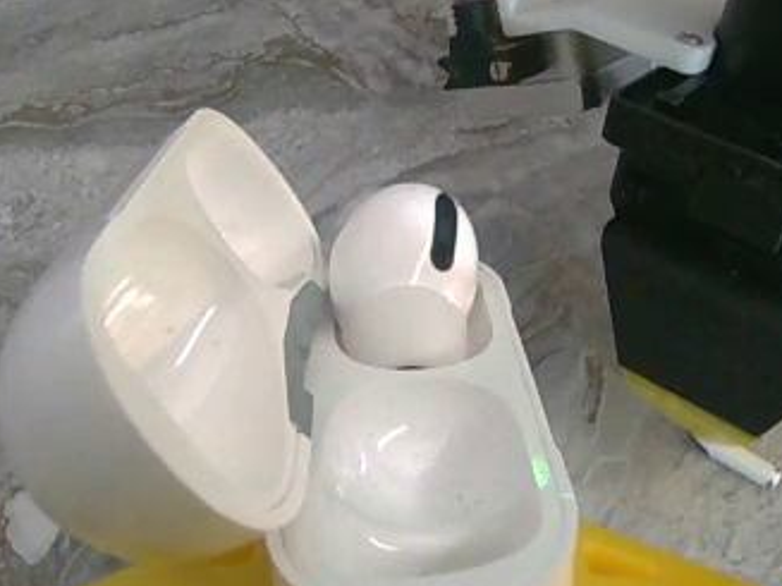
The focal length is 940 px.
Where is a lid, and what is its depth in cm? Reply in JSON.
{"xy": [149, 436], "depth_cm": 5.5}
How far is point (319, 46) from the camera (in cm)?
36.9
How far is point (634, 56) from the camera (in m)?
0.201
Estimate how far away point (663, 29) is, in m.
0.191
